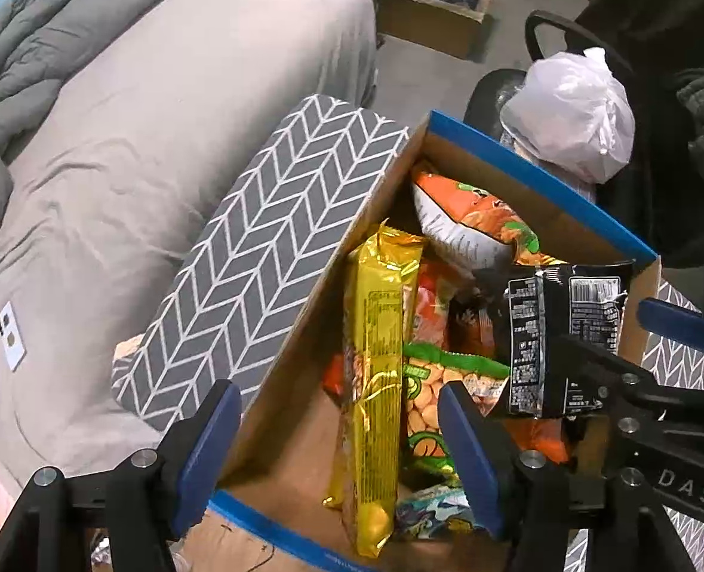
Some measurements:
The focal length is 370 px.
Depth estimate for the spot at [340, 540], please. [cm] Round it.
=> 20 centimetres
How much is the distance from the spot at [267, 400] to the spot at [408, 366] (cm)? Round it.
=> 9 centimetres
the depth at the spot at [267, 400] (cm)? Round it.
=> 21 centimetres
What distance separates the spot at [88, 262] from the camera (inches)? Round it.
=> 22 inches
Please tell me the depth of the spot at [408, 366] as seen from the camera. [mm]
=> 220 millimetres
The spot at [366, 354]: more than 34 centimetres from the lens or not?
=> No
